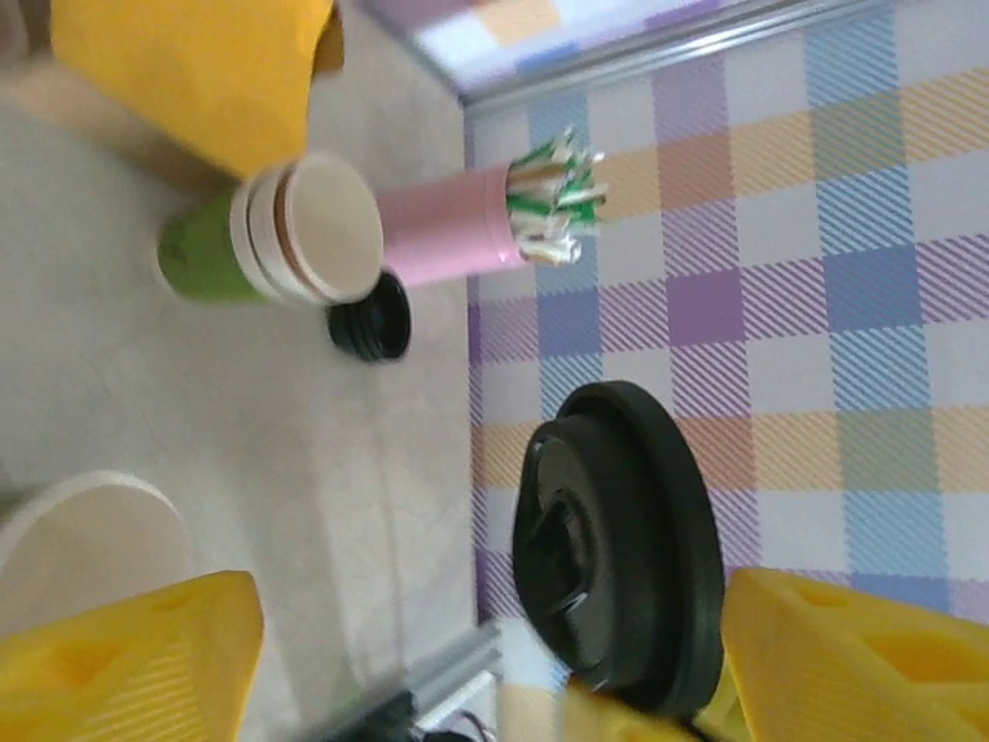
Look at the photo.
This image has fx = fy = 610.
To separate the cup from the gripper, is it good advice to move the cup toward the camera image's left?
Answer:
Yes
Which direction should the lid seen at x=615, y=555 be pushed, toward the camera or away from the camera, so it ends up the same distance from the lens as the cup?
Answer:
Away from the camera
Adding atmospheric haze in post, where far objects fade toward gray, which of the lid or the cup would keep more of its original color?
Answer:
The lid
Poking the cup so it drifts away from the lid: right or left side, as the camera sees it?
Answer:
Right
